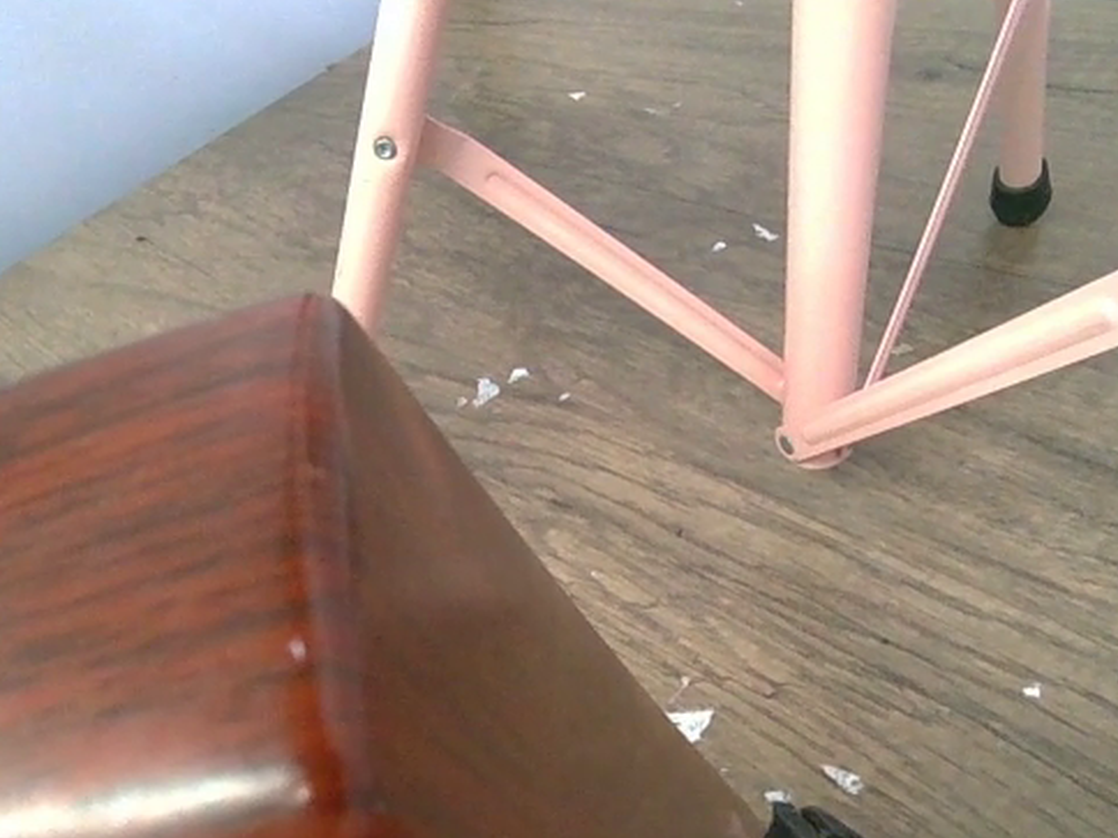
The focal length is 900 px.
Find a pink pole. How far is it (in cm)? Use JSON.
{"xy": [841, 24], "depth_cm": 17.1}
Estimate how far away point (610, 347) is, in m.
0.355
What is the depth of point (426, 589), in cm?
6.4
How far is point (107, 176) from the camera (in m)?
0.617
